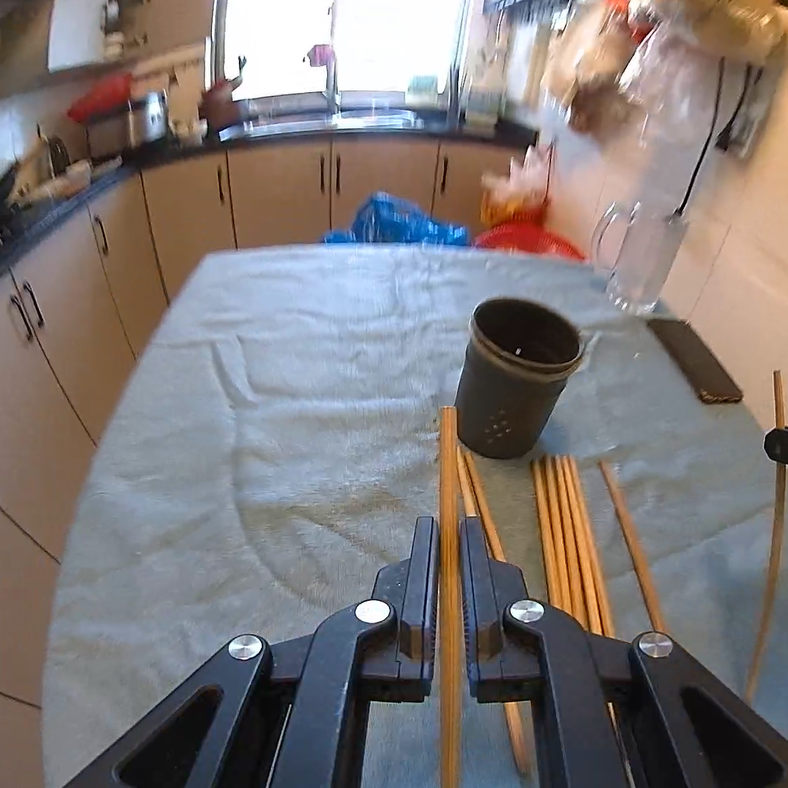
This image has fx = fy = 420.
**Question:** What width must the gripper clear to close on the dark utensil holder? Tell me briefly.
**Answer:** Maybe 2.9 in.

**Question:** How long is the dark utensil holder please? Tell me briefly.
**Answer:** About 4.9 in.

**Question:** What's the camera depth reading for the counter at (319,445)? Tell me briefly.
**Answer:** I'd estimate 12.2 in.

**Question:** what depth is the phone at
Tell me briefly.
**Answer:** 17.8 in or so.

